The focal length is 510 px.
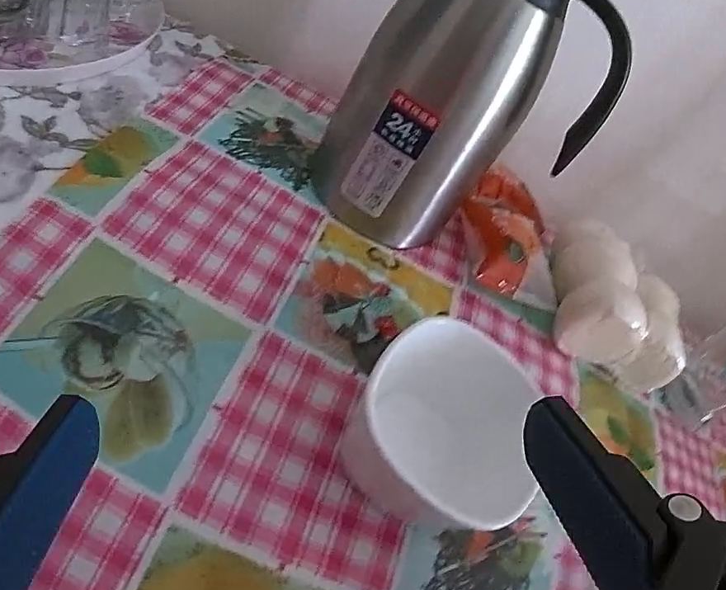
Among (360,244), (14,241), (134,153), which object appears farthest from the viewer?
(360,244)

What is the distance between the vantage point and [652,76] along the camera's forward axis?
0.433 meters

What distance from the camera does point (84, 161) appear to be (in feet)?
1.006

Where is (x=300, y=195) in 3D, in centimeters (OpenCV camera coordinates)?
(-4.8, -7.8, 39.0)

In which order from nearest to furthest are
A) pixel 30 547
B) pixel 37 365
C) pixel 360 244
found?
pixel 30 547, pixel 37 365, pixel 360 244

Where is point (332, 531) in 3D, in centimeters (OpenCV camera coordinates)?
(-1.3, 12.6, 24.8)

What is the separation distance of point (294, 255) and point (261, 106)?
175 millimetres

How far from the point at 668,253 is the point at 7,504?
68.6 centimetres

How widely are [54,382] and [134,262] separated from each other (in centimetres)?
9.3

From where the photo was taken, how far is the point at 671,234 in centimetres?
55.2

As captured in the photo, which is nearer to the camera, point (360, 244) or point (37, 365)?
point (37, 365)

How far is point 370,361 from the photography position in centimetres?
32.3

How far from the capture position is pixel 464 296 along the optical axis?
1.318 feet

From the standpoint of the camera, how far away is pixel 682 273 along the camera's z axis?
58.3cm

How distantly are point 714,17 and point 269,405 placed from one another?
0.542 m

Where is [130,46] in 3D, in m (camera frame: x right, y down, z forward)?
(-0.206, -0.223, 0.382)

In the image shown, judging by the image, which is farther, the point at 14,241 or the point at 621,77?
the point at 621,77

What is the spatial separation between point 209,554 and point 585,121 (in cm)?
34.4

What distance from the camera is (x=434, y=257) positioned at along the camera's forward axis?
1.366ft

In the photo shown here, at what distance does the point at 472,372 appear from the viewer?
11.61 inches

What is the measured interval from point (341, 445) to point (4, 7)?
46.1 cm

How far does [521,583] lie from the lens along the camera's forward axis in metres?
0.274

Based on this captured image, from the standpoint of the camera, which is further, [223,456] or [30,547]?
[223,456]
